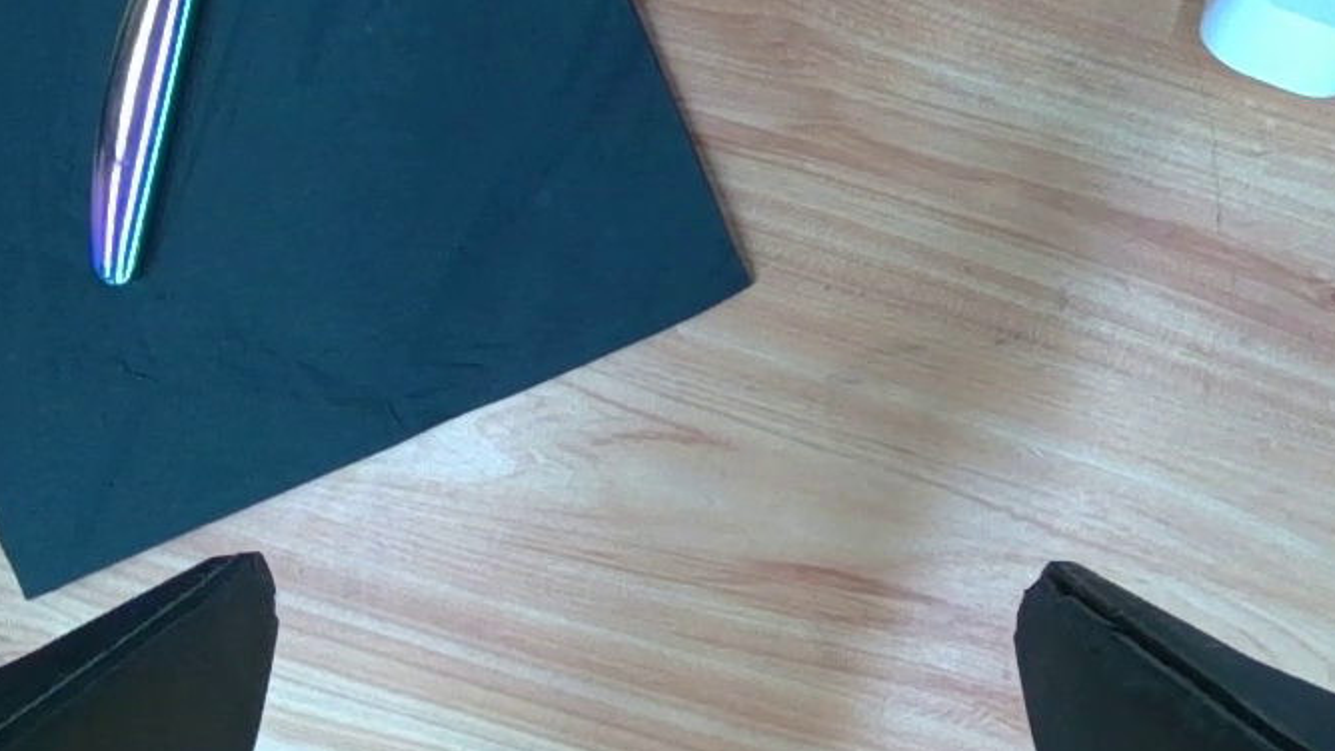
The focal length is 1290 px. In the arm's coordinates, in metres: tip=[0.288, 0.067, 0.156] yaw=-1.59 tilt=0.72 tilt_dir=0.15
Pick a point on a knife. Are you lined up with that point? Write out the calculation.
Knife: pixel (130, 130)
Spot straight below the gripper: (739, 407)
Gap right in the image ≈ -0.140 m
Gap up in the image ≈ 0.063 m
Image right, in the arm's axes = (cos(yaw), sin(yaw)) = (cos(-1.59), sin(-1.59)) = (-0.019, -1.000)
Image up, in the arm's axes = (-sin(yaw), cos(yaw)) = (1.000, -0.019)
Move = gap right * image right + gap up * image up = -0.140 * (-0.019, -1.000) + 0.063 * (1.000, -0.019) = (0.066, 0.139) m
Target = tip + move = (0.288, 0.067) + (0.066, 0.139) = (0.354, 0.206) m
Distance to move = sqrt(0.066^2 + 0.139^2) = 0.154 m
Lined up (within 0.02 m)? 0.154 >= 0.02, so no
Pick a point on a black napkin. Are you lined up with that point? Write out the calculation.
Black napkin: pixel (432, 210)
Spot straight below the gripper: (739, 407)
Gap right in the image ≈ -0.070 m
Gap up in the image ≈ 0.045 m
Image right, in the arm's axes = (cos(yaw), sin(yaw)) = (cos(-1.59), sin(-1.59)) = (-0.019, -1.000)
Image up, in the arm's axes = (-sin(yaw), cos(yaw)) = (1.000, -0.019)
Move = gap right * image right + gap up * image up = -0.070 * (-0.019, -1.000) + 0.045 * (1.000, -0.019) = (0.046, 0.069) m
Target = tip + move = (0.288, 0.067) + (0.046, 0.069) = (0.334, 0.136) m
Distance to move = sqrt(0.046^2 + 0.069^2) = 0.083 m
Lined up (within 0.02 m)? 0.083 >= 0.02, so no
